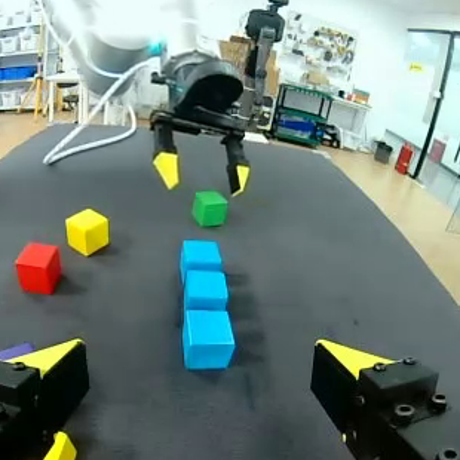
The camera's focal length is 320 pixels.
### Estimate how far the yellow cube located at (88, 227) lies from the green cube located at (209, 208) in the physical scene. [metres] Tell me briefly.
Approximately 0.139 meters.

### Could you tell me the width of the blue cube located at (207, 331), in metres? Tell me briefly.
Close to 0.032 meters.

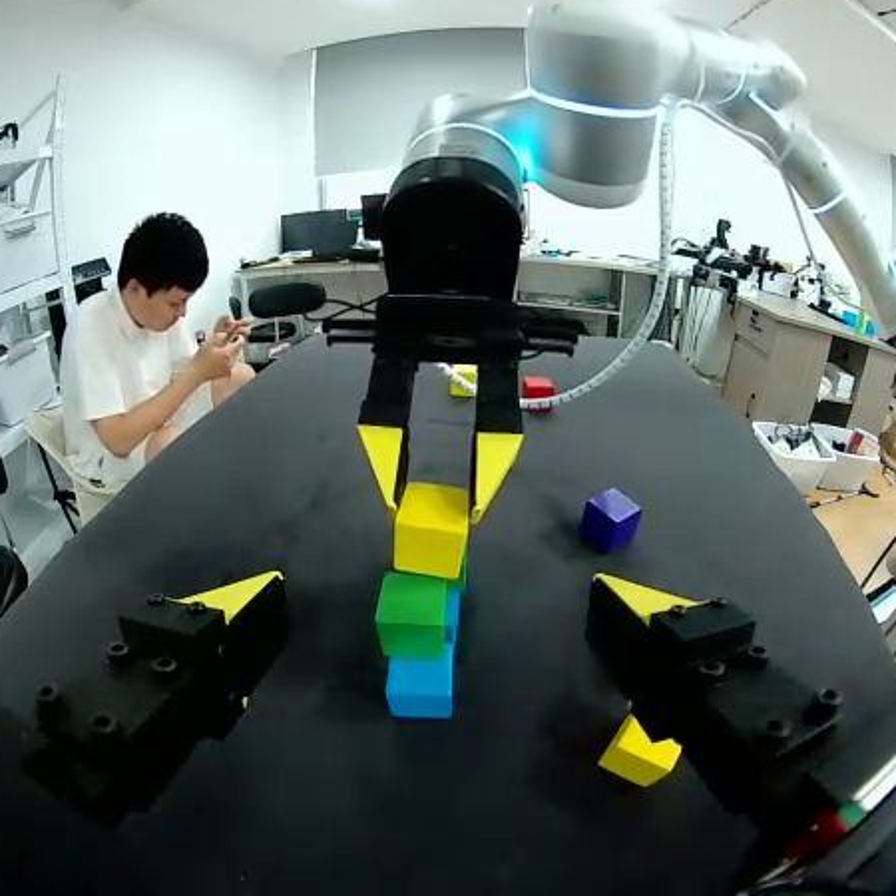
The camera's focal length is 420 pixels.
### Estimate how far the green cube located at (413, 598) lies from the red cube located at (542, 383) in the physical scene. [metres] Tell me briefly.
Approximately 0.345 meters.

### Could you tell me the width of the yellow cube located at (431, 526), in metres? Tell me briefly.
Close to 0.030 meters.

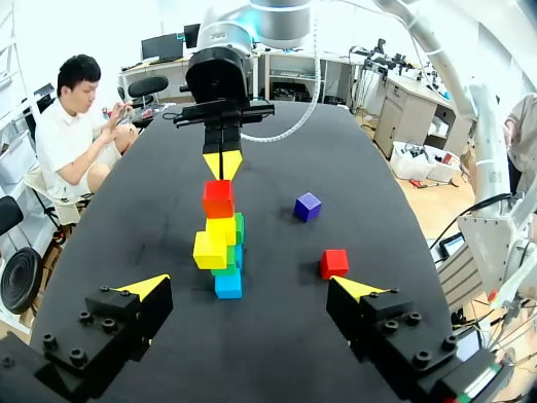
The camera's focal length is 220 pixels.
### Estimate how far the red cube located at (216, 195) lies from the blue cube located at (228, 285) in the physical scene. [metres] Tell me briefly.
Approximately 0.108 meters.

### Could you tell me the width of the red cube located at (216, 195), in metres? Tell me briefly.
Close to 0.032 meters.

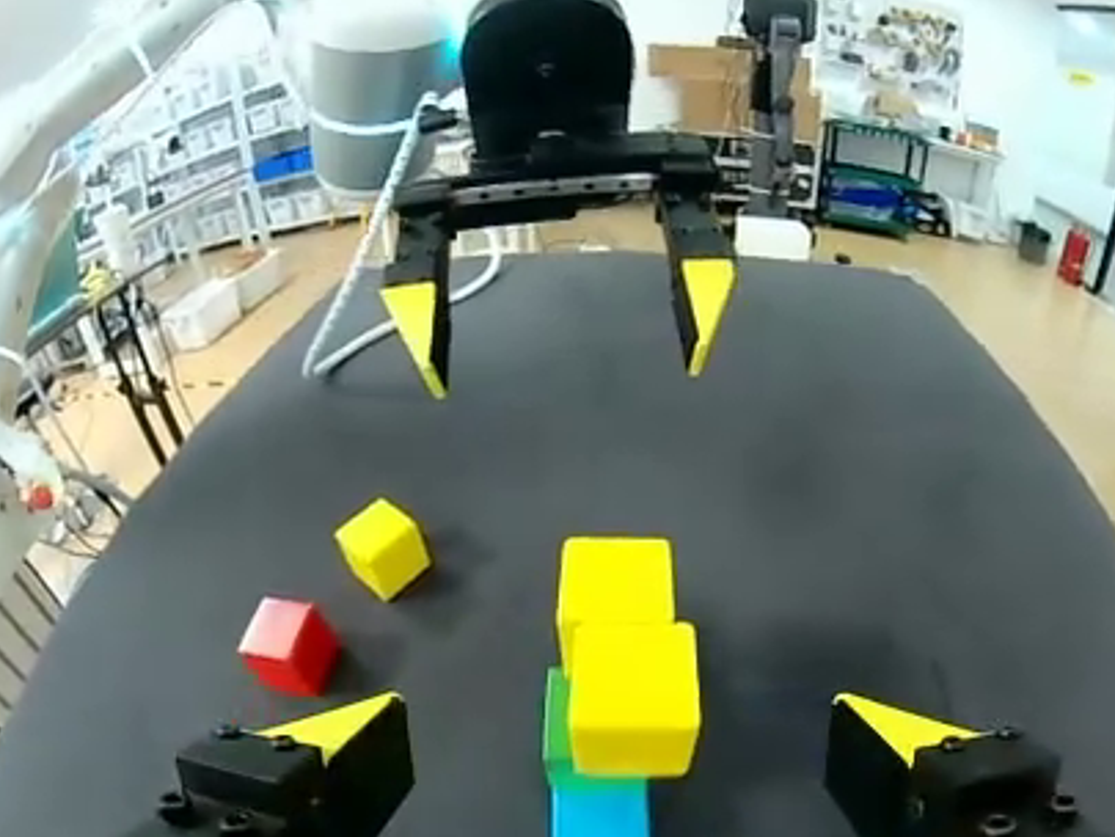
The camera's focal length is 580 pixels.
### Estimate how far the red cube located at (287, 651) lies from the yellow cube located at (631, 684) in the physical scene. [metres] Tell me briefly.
Approximately 0.155 meters.

